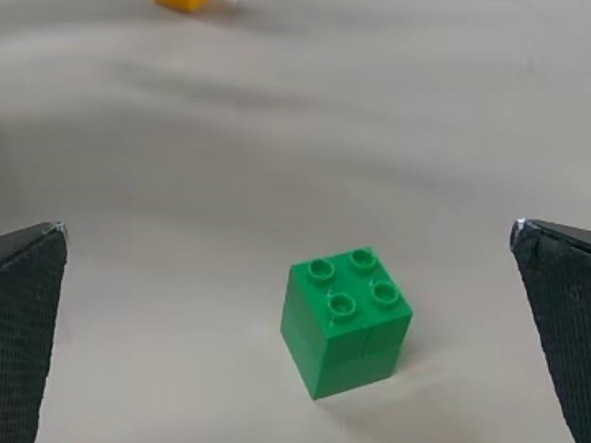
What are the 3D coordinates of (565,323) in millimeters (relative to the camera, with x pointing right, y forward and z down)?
(36, 92, 14)

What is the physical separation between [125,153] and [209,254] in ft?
0.246

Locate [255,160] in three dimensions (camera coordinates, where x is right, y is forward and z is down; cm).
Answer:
(-1.9, 30.5, -2.9)

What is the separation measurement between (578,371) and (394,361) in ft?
0.449

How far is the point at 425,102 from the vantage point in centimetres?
34.9

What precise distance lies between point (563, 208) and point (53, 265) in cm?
25.6

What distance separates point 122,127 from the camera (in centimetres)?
31.5

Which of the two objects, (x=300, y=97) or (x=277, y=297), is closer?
(x=277, y=297)

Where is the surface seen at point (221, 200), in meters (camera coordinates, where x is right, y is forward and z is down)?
(-0.033, 0.284, -0.010)

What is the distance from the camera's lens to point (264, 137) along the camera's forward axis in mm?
318

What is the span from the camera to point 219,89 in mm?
345

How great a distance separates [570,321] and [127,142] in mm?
251

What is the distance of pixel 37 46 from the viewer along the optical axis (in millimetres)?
362

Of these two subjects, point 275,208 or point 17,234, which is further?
point 275,208

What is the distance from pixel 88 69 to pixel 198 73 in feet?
0.203

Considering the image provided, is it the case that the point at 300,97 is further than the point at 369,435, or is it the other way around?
the point at 300,97

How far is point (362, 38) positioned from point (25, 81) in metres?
0.199

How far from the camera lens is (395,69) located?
14.63 inches

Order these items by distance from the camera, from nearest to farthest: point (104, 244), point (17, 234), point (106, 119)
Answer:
point (17, 234) → point (104, 244) → point (106, 119)

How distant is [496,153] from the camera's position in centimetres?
32.1

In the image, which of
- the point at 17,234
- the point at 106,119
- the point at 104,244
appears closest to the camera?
the point at 17,234

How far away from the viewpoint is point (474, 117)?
0.342 m

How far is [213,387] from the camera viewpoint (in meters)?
0.221
